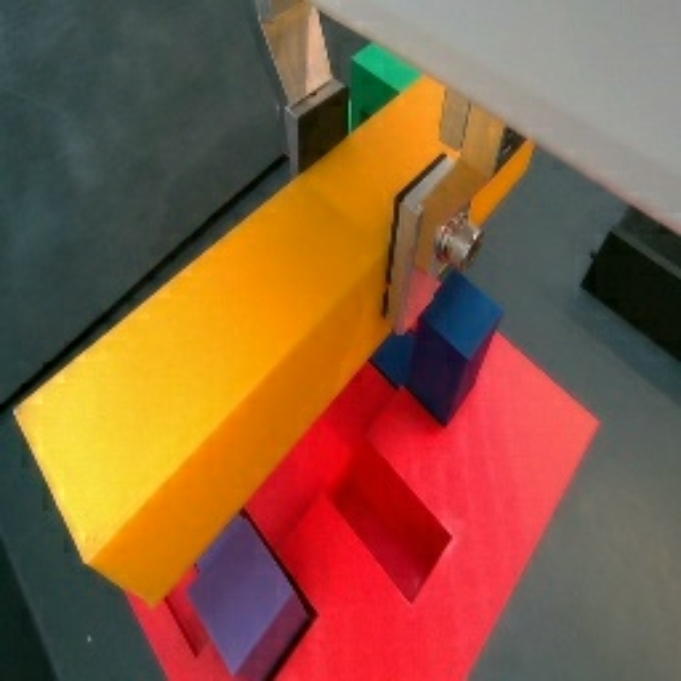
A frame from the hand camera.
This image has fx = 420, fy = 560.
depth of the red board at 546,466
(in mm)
227 mm

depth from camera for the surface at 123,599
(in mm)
257 mm

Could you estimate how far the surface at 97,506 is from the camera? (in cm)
8.4 cm

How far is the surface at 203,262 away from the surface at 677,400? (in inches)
13.4 in

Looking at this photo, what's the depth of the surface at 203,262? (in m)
0.114 m

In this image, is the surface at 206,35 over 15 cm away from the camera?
yep

